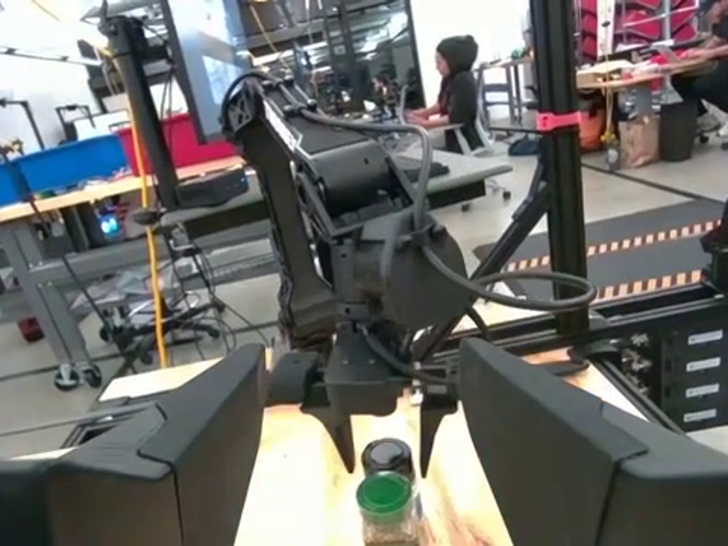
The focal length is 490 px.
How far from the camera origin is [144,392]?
0.799m

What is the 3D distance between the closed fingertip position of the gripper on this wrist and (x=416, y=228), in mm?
220

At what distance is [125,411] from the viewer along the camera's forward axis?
73.1cm

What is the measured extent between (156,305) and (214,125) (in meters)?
0.463

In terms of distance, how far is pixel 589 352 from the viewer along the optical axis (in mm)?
683

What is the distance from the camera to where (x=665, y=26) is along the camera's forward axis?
16.427ft

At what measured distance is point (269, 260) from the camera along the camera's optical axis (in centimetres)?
233.9

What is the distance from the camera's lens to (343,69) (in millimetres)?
4877

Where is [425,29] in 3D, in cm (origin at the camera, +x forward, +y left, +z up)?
(472.3, -57.2, 231.1)

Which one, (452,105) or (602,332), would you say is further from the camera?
(452,105)

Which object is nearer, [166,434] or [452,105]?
[166,434]

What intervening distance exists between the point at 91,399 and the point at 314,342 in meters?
2.278

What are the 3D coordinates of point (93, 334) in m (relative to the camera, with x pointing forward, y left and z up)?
(3.140, 1.820, -0.413)

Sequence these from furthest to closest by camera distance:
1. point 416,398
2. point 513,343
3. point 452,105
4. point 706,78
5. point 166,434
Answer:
point 706,78 > point 452,105 > point 513,343 > point 416,398 > point 166,434

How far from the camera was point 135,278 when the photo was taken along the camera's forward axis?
253.8 cm

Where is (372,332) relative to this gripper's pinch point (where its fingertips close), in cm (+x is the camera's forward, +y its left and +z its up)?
(27.1, -0.5, -2.6)

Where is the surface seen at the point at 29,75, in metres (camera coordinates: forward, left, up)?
(4.225, 3.059, 1.813)

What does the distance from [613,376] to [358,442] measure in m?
0.331

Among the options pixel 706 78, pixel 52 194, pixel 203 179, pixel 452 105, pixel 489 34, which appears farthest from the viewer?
pixel 489 34

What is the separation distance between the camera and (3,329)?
12.315 feet

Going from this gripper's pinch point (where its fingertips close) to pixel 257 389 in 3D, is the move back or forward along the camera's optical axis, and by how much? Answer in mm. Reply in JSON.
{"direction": "back", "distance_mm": 18}

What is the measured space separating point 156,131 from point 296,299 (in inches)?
24.18

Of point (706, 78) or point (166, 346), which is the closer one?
point (166, 346)

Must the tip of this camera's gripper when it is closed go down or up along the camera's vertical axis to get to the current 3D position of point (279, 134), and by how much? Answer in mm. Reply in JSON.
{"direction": "up", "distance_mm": 150}

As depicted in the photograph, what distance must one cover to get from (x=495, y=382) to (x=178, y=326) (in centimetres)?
299.6

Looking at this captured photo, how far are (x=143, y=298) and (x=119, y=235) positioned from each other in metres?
0.412

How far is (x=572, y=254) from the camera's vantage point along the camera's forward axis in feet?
2.168
